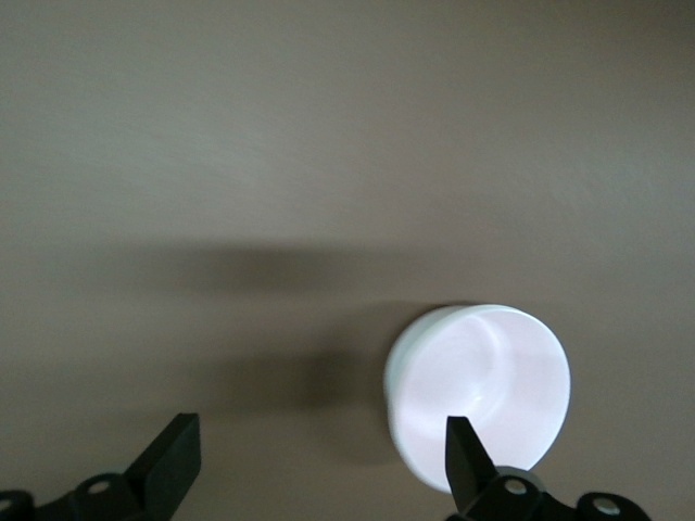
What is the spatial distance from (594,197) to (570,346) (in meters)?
0.118

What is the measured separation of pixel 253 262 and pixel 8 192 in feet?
0.436

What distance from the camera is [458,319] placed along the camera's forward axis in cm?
26.9

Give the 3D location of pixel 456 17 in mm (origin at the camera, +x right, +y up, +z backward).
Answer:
(69, 161, -271)

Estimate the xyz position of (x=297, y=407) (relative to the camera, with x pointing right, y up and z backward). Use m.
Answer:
(-0.036, -0.095, -0.281)

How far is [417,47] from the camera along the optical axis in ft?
0.874

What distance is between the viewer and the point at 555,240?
31.4 cm

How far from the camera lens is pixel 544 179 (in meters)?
0.304

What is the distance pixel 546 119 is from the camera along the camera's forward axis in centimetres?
29.7

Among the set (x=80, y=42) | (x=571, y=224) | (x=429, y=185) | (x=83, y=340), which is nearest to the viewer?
(x=80, y=42)

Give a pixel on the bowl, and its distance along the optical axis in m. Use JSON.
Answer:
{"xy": [478, 395], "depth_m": 0.309}

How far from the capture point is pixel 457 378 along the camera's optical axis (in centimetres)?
29.8

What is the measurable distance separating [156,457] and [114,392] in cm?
15.8

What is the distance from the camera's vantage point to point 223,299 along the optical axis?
10.15 inches

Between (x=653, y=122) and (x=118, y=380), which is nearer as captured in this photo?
(x=118, y=380)

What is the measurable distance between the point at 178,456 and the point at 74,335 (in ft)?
0.497

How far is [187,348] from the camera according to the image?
257mm
